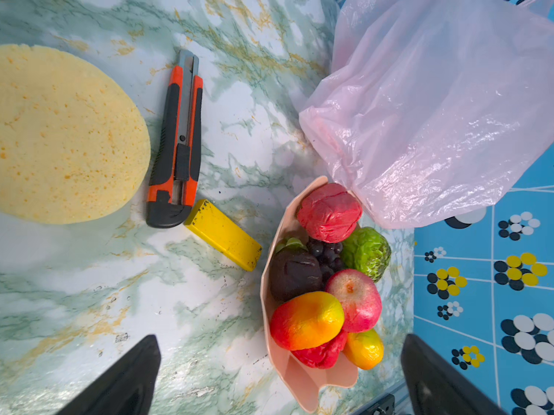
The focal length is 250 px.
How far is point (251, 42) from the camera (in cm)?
31.7
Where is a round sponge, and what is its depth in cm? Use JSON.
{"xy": [36, 133], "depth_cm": 14.5}
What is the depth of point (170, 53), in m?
0.240
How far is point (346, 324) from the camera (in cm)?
25.6
